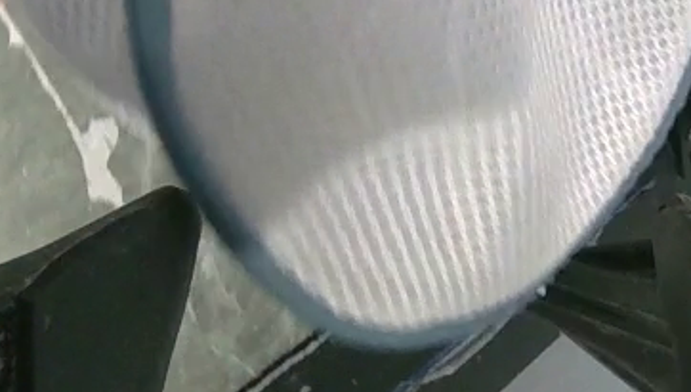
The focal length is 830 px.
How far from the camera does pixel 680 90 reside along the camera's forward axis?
0.699 feet

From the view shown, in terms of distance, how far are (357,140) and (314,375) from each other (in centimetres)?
23.2

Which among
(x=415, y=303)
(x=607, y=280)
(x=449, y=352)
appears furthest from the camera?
(x=449, y=352)

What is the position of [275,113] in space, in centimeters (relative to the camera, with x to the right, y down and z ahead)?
(-1.2, -1.5, 14.6)

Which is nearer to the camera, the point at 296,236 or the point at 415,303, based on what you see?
the point at 296,236

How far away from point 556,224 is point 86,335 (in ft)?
0.405

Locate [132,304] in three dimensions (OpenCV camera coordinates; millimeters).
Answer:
(-30, 15, 128)

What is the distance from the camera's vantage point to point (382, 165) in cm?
16.4

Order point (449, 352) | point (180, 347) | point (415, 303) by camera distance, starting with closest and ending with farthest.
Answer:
point (415, 303) < point (180, 347) < point (449, 352)

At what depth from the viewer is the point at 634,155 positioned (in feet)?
0.693

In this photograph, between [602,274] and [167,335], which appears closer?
[167,335]

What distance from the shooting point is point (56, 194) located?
0.905 feet

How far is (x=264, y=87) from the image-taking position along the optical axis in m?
0.143

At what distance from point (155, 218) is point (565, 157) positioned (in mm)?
104

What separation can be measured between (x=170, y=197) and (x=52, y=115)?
137 mm

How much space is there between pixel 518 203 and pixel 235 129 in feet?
0.256

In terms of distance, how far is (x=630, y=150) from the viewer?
0.210 meters

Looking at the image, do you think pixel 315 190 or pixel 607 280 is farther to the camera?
pixel 607 280

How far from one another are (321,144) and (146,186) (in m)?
0.151

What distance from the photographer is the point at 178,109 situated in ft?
0.450

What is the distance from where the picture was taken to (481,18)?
16.8cm

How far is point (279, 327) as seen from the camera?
0.352 meters

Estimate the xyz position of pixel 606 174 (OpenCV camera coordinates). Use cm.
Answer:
(6.8, -0.5, 20.7)
